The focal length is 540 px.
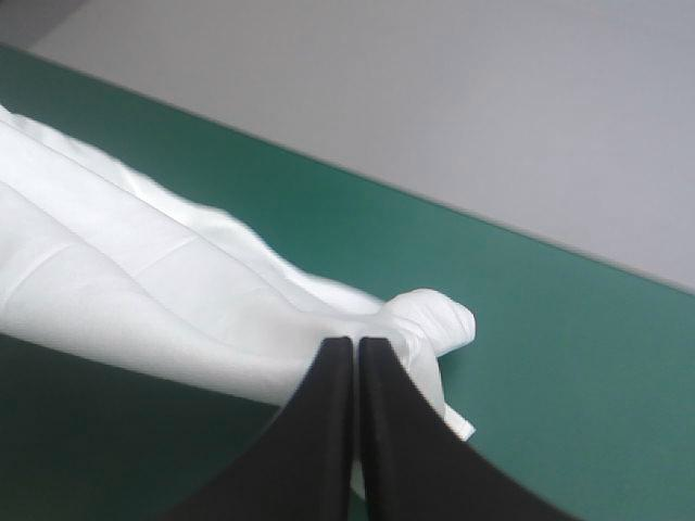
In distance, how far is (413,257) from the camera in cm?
47.1

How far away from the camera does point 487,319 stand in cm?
43.6

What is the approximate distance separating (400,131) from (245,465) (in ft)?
1.699

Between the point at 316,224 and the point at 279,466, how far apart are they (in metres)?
0.424

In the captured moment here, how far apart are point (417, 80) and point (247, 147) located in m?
0.211

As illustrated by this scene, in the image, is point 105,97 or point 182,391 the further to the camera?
point 105,97

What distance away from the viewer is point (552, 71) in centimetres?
62.0

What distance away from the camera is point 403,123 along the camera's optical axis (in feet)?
1.880

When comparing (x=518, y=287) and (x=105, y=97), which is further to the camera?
(x=105, y=97)

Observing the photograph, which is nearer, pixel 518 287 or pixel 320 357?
pixel 320 357

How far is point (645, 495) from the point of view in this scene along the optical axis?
0.360 metres

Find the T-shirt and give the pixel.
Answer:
[164, 294]

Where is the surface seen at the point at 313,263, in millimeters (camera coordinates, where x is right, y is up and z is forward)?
(-29, -24, 468)

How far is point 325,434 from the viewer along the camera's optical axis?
0.080 metres

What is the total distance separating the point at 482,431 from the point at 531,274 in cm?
14.6

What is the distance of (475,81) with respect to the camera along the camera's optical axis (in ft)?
2.002

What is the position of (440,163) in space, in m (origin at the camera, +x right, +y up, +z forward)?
(0.095, 0.073, 0.540)

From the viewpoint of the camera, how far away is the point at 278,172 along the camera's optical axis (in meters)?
0.532
